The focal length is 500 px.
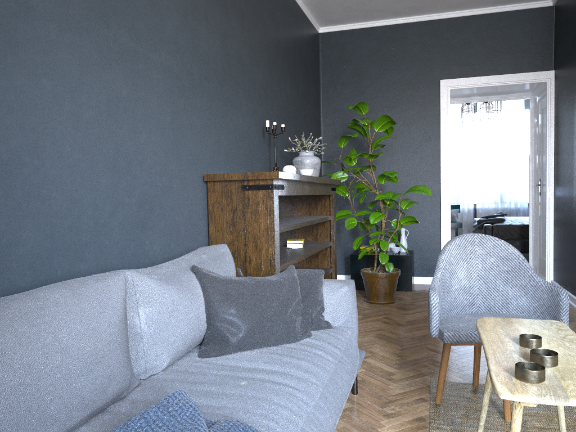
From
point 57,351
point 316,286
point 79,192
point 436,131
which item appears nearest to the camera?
point 57,351

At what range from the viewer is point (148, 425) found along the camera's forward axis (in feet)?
3.82

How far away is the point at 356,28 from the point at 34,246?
4.98m

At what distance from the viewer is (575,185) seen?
444 centimetres

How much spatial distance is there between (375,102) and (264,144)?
230 cm

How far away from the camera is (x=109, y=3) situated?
81.3 inches

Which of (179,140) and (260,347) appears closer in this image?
(260,347)

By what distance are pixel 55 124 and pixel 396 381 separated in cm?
211

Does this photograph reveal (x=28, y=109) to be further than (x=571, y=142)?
No

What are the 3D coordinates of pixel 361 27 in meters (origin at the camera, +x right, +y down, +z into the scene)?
(0.85, -2.26, 5.73)

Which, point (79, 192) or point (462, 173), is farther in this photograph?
point (462, 173)

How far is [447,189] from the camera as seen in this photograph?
18.2ft

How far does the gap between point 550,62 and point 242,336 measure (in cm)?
489

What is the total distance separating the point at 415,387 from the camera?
8.72 feet

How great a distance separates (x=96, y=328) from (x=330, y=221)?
331cm

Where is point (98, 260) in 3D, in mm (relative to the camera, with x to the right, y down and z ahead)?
(-754, 144, 1988)

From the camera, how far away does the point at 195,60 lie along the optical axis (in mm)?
2811

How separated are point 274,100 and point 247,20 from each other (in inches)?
30.5

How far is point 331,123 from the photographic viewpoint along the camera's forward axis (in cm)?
590

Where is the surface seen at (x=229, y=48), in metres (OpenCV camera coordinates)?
(-0.39, -1.15, 3.28)

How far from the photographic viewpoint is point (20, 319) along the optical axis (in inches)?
47.9

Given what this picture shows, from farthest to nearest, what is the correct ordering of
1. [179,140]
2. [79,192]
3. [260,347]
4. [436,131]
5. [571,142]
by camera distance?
[436,131] → [571,142] → [179,140] → [260,347] → [79,192]

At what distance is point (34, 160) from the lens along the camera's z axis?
167cm
